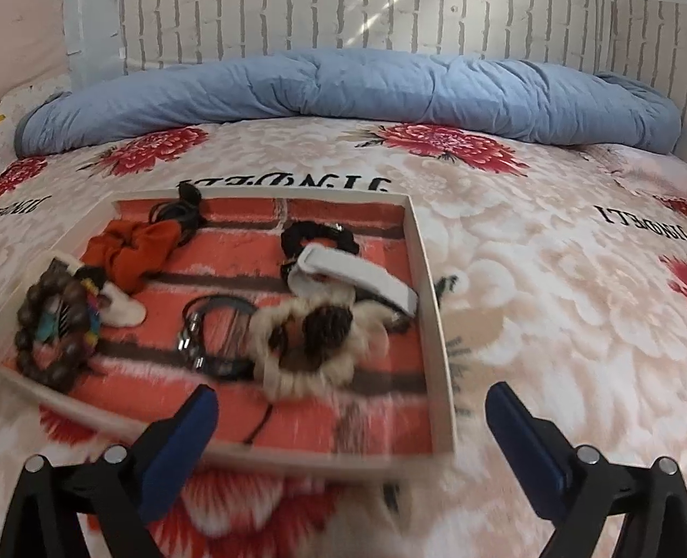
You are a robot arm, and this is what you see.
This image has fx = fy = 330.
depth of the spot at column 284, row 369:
17.5 centimeters
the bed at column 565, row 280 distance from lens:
24.8 centimeters
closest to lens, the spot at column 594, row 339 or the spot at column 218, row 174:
the spot at column 594, row 339
